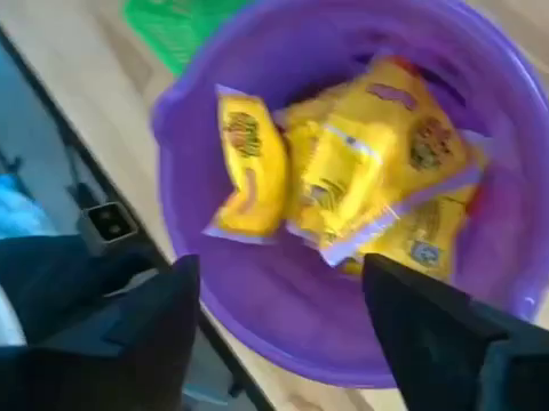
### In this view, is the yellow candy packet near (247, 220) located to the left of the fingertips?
yes

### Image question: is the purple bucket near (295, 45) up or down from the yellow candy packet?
up

